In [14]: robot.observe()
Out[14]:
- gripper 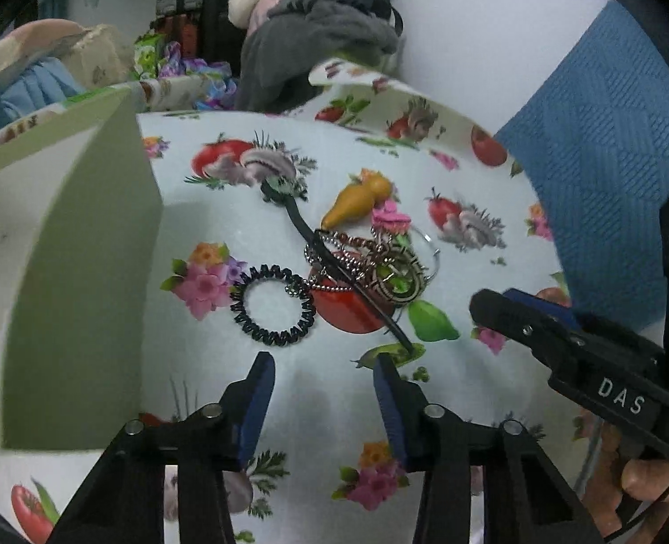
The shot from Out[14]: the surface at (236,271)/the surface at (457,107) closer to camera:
the surface at (236,271)
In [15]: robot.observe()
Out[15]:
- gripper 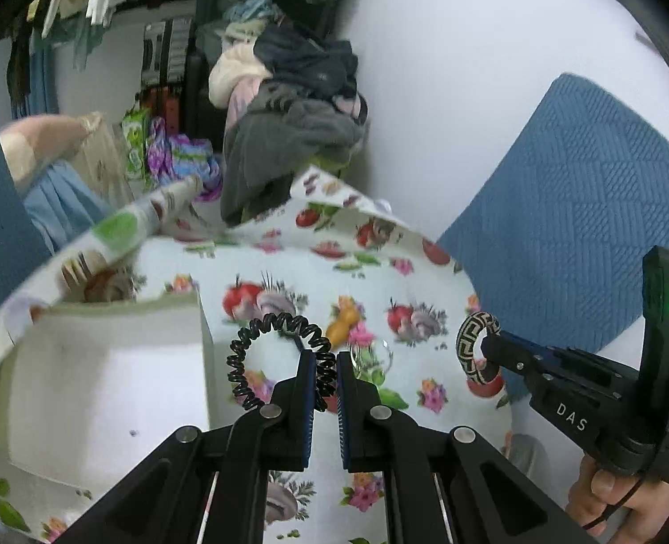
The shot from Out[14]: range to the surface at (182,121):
25.1 centimeters
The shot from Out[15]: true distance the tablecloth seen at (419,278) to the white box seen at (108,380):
52.5 centimeters
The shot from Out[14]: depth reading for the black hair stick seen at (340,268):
19.9 centimeters
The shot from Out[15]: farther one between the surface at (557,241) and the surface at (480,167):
the surface at (480,167)
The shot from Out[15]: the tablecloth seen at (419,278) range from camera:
50.3 centimeters
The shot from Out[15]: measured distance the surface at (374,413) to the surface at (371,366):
29.6 centimeters
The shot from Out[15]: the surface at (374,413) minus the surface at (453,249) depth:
-42.5 centimeters
